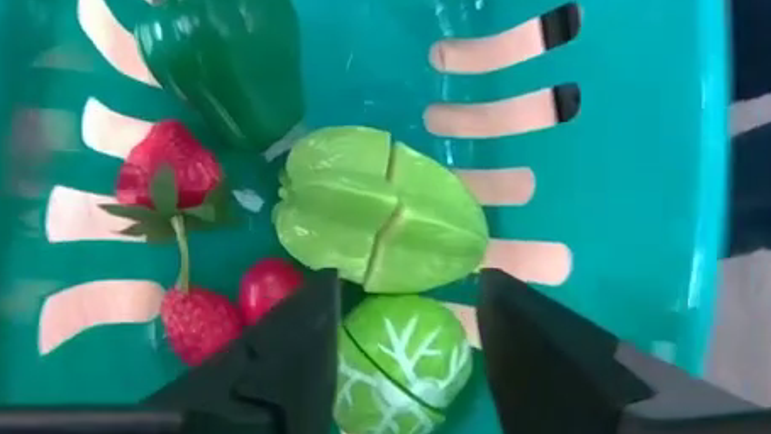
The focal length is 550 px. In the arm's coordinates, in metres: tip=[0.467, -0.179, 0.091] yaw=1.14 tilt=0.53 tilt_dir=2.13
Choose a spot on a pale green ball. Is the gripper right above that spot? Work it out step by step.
Pale green ball: at (407, 375)
Spot straight below the gripper: (315, 274)
Error right in the picture ≈ 0.020 m
Error up in the picture ≈ -0.030 m
Picture right, in the arm's axes = (cos(yaw), sin(yaw)) = (cos(1.14), sin(1.14)) = (0.418, 0.909)
Picture up, in the arm's axes = (-sin(yaw), cos(yaw)) = (-0.909, 0.418)
Move = error right · picture right + error up · picture up = 0.020 · (0.418, 0.909) + (-0.030) · (-0.909, 0.418) = (0.036, 0.006) m
Goal = tip + move = (0.467, -0.179) + (0.036, 0.006) = (0.503, -0.173) m
Distance to move = √(0.036² + 0.006²) = 0.036 m
Lined up (within 0.02 m)? 0.036 ≥ 0.02, so no
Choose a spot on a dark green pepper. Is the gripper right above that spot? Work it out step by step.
Dark green pepper: at (221, 53)
Spot straight below the gripper: (315, 274)
Error right in the picture ≈ -0.037 m
Error up in the picture ≈ 0.067 m
Picture right, in the arm's axes = (cos(yaw), sin(yaw)) = (cos(1.14), sin(1.14)) = (0.418, 0.909)
Picture up, in the arm's axes = (-sin(yaw), cos(yaw)) = (-0.909, 0.418)
Move = error right · picture right + error up · picture up = -0.037 · (0.418, 0.909) + 0.067 · (-0.909, 0.418) = (-0.076, -0.006) m
Goal = tip + move = (0.467, -0.179) + (-0.076, -0.006) = (0.391, -0.185) m
Distance to move = √((-0.076)² + (-0.006)²) = 0.076 m
Lined up (within 0.02 m)? 0.076 ≥ 0.02, so no
